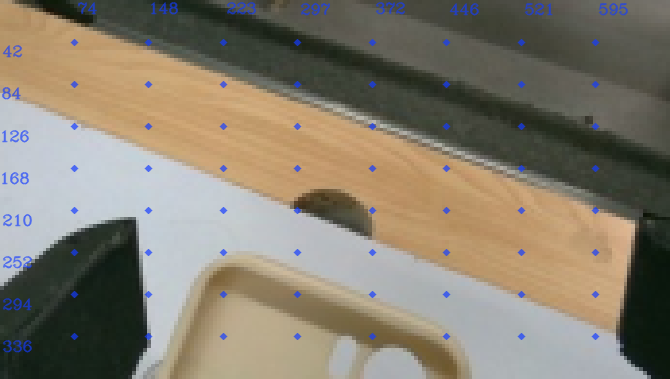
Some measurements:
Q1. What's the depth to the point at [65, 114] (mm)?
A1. 354

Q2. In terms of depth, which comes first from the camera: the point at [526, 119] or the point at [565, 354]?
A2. point at [565, 354]

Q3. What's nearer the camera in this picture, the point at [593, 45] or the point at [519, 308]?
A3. point at [519, 308]

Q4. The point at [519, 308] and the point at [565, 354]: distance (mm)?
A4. 30

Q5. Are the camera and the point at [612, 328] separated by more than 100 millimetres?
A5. Yes

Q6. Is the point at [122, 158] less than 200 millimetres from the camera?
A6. No

